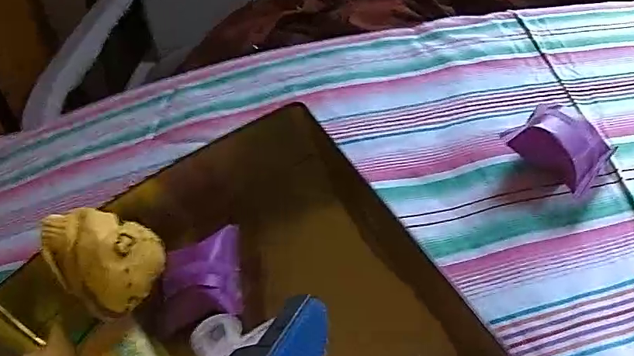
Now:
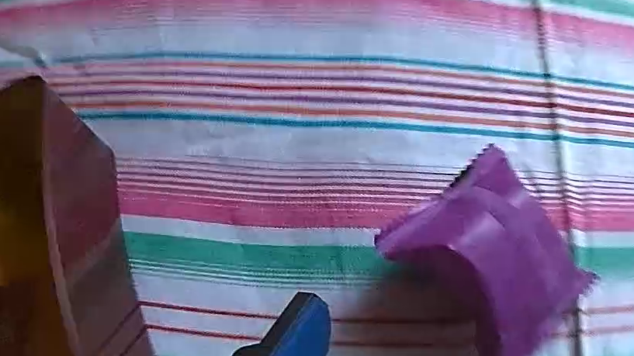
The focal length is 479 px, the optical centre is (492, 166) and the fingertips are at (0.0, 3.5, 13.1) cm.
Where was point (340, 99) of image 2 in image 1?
[454, 113]
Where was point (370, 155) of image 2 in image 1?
[482, 130]
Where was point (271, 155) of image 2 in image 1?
[428, 143]
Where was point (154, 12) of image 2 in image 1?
[322, 102]
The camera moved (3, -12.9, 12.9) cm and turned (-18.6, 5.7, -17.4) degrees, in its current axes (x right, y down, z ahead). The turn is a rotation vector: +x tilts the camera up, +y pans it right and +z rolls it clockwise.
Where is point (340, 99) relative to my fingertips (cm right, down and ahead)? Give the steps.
Match in image 1: (454, 113)
Lens distortion: small
With the camera's turn undone = (454, 113) rotated by (18.6, -5.7, 17.4) degrees = (445, -74)
Shift in y = -74 - 99 = -173 px
Pixels from centre = -74 - 166 = -240 px
Depth = (focal length * move down - pixels from centre * move ahead) / shift = (479 * (-12.9) - (-240) * 12.9) / (-173) = (-6179.1 - (-3096)) / (-173) = -3083.1 / (-173) = 17.8 cm
Right of the camera ≈ -5.9 cm
Down from the camera ≈ -2.6 cm
Offset = (right, down, depth) - fingertips = (-5.9, -2.6, 17.8) - (0.0, 3.5, 13.1) = (-5.9, -6.1, 4.7) cm
Would the fingertips close on that exact spot? no
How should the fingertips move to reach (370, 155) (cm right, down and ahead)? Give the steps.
Match in image 1: (482, 130)
Lens distortion: small
With the camera's turn undone = (482, 130) rotated by (18.6, -5.7, 17.4) degrees = (469, -44)
Shift in y = -44 - 155 = -199 px
Pixels from centre = -44 - 166 = -210 px
Depth = (focal length * move down - pixels from centre * move ahead) / shift = (479 * (-12.9) - (-210) * 12.9) / (-199) = (-6179.1 - (-2709)) / (-199) = -3470.1 / (-199) = 17.4 cm
Right of the camera = (x - centre x) * depth / focal length = (370 - 492) * 17.4 / 479 = -4.4 cm
Down from the camera = (y - centre y) * depth / focal length = (155 - 166) * 17.4 / 479 = -0.4 cm
Offset = (right, down, depth) - fingertips = (-4.4, -0.4, 17.4) - (0.0, 3.5, 13.1) = (-4.4, -3.9, 4.3) cm
Would the fingertips close on that exact spot? no
